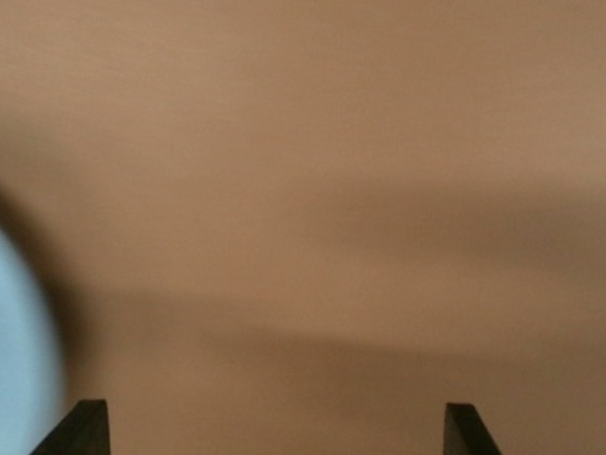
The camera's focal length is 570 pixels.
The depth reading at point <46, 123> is 0.250 m.
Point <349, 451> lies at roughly 0.268 m from the camera.
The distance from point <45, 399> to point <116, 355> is 0.035 m.
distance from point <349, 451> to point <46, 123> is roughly 0.202 m
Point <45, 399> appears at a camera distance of 0.256 m.
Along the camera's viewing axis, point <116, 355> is 0.266 m out.
